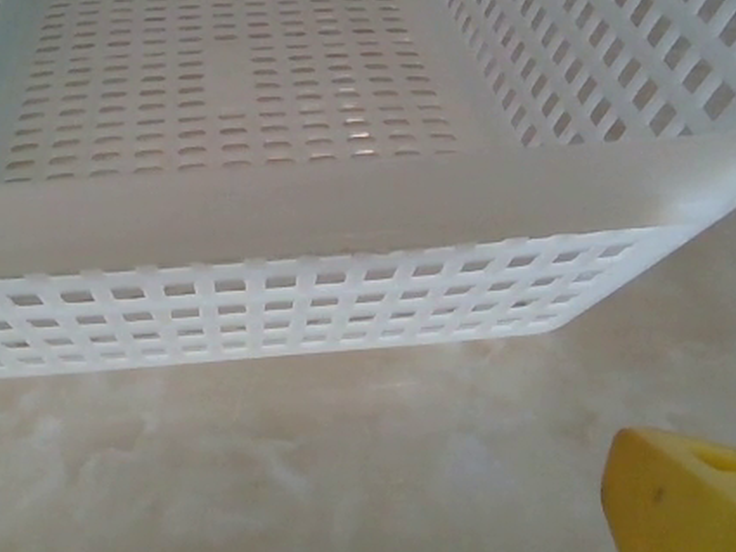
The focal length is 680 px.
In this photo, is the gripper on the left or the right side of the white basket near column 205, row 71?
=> right
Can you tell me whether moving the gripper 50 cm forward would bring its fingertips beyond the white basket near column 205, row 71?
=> yep
